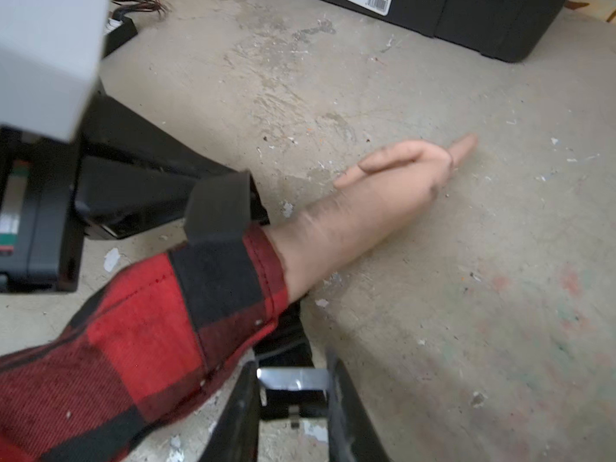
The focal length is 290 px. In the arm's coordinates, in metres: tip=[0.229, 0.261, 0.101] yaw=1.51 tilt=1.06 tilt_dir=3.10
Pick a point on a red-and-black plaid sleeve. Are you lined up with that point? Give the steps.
Red-and-black plaid sleeve: pixel (55, 407)
Spot straight below the gripper: (290, 377)
Gap right in the image ≈ -0.082 m
Gap up in the image ≈ -0.008 m
Image right, in the arm's axes = (cos(yaw), sin(yaw)) = (cos(1.51), sin(1.51)) = (0.061, 0.998)
Image up, in the arm's axes = (-sin(yaw), cos(yaw)) = (-0.998, 0.061)
Move = gap right × image right + gap up × image up = -0.082 × (0.061, 0.998) + (-0.008) × (-0.998, 0.061) = (0.003, -0.082) m
Target = tip + move = (0.229, 0.261) + (0.003, -0.082) = (0.232, 0.179) m
Distance to move = √(0.003² + (-0.082)²) = 0.082 m
Lined up (within 0.02 m)? 0.082 ≥ 0.02, so no
